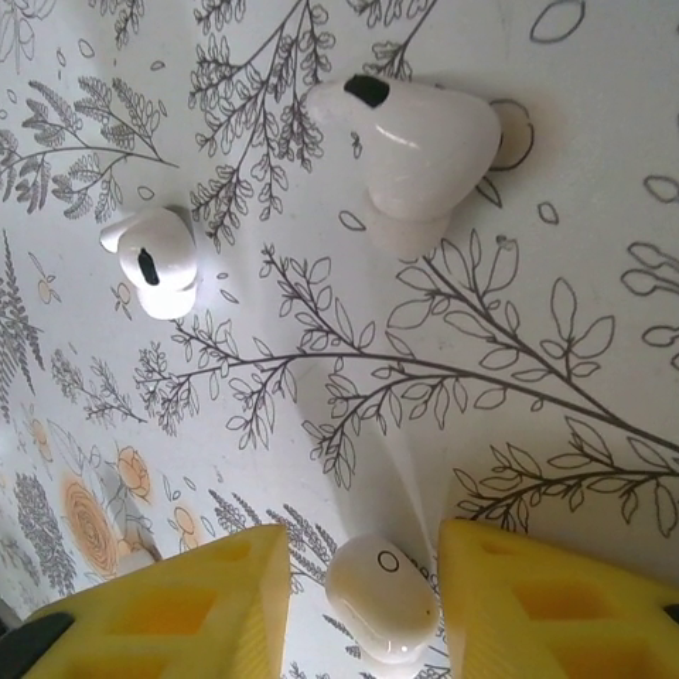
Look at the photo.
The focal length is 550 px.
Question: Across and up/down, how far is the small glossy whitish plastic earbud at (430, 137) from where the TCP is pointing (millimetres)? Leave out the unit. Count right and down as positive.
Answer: [7, -66]

